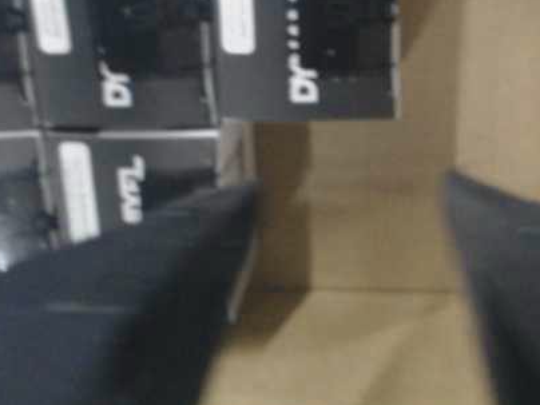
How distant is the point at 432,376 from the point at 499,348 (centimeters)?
Approx. 14.0cm
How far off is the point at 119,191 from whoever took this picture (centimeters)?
Approx. 24.3cm
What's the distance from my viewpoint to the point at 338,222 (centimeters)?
Approx. 29.5cm
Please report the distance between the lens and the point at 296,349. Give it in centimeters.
Approx. 28.2cm
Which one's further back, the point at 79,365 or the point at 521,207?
The point at 521,207
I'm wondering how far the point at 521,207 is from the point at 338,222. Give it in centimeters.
Approx. 16.9cm
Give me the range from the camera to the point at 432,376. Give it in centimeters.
Approx. 26.4cm
